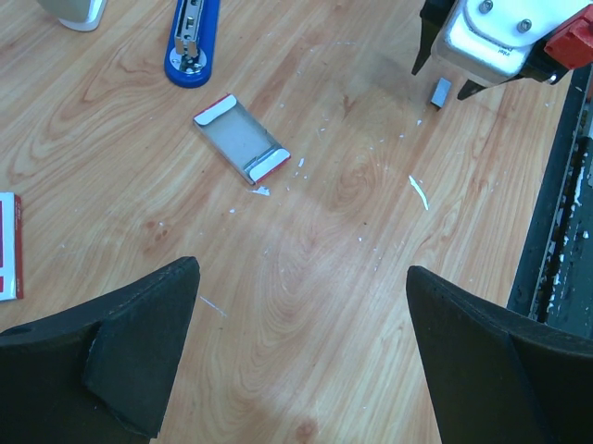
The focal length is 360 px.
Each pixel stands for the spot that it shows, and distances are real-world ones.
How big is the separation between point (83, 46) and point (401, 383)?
1.169 feet

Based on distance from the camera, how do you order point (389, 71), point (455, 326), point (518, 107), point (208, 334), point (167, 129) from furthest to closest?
point (518, 107) → point (389, 71) → point (167, 129) → point (208, 334) → point (455, 326)

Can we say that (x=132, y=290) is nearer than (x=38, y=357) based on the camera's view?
No

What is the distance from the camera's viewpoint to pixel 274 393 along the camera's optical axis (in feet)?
0.799

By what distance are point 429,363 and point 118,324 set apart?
0.315 feet

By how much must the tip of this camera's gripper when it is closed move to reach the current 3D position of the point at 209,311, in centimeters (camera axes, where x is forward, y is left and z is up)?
(10.0, 6.3, -4.1)

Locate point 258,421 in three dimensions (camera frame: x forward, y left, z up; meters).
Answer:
(0.236, 0.029, -0.129)

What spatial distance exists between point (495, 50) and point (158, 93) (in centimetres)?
23.7

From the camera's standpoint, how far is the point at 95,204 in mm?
251

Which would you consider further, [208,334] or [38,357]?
[208,334]

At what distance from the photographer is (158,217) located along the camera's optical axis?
10.19 inches

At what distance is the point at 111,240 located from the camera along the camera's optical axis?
247 mm

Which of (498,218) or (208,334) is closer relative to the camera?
(208,334)

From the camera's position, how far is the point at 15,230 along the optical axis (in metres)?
0.225

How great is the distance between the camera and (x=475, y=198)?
329mm

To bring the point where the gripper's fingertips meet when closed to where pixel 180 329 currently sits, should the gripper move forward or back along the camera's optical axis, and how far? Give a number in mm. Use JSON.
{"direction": "back", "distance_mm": 19}

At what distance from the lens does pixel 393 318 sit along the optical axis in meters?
0.278

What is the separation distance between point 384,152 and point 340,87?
7.3 centimetres

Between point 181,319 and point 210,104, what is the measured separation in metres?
0.205

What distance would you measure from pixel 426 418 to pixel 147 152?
0.936 ft

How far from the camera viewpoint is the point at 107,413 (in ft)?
0.274

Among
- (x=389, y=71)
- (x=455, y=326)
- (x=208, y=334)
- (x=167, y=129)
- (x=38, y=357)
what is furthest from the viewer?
(x=389, y=71)

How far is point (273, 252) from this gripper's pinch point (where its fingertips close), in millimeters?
124

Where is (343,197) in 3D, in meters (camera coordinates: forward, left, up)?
(0.298, -0.034, 0.023)

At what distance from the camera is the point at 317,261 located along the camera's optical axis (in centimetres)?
27.7

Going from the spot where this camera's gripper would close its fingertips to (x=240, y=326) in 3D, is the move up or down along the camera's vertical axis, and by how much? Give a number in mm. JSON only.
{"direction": "down", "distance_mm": 52}

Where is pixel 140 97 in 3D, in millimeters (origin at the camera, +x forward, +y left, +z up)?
(281, 127, 100)
